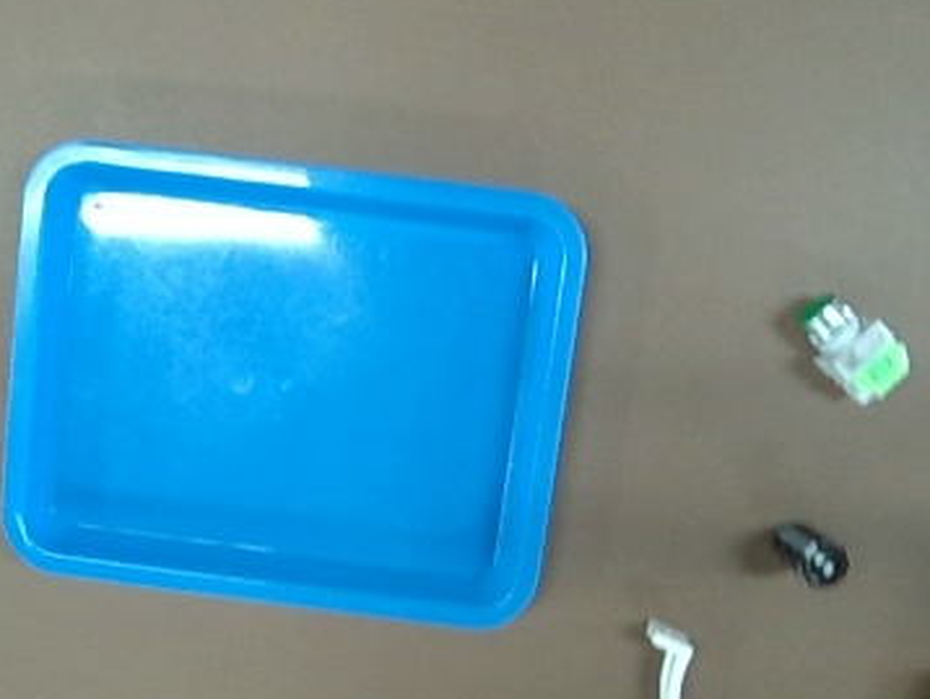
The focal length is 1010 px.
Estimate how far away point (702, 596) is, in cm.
64.1
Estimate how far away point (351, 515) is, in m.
0.641
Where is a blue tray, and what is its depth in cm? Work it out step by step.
Pixel: (53, 375)
Opposite edges: (12, 351), (563, 418)
Size in the image = √((563 - 12)² + (418 - 351)²) = 555 px
Physical size ≈ 33.6 cm
Depth = focal length · physical size / size in the image = 1010 · 33.6 / 555 = 61.1 cm
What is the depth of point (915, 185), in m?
0.600
